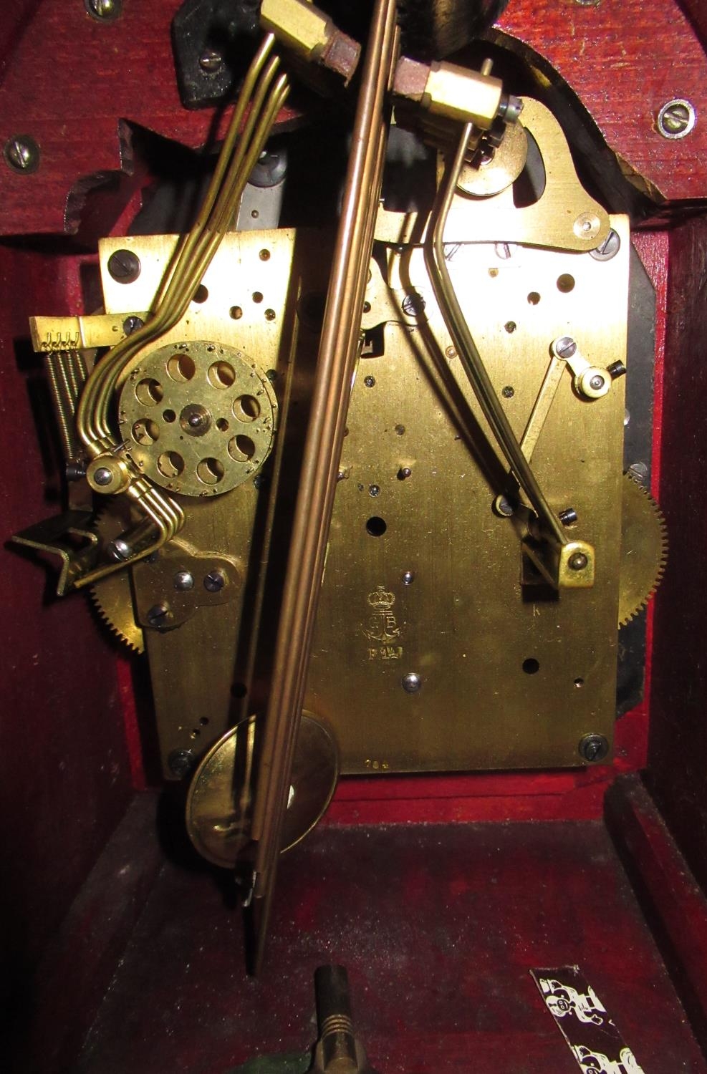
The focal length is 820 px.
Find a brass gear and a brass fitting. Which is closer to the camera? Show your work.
Brass gear: pixel (640, 549), depth ≈ 27.7 cm
Brass fitting: pixel (455, 92), depth ≈ 20.4 cm
Comparison: 20.4 < 27.7
Closer: brass fitting
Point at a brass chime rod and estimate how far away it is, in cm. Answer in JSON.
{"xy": [473, 352], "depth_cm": 23.1}
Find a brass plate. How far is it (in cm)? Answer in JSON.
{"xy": [455, 530], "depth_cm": 26.3}
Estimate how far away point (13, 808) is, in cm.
23.7
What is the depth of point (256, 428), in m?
0.25
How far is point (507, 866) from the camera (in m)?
0.30
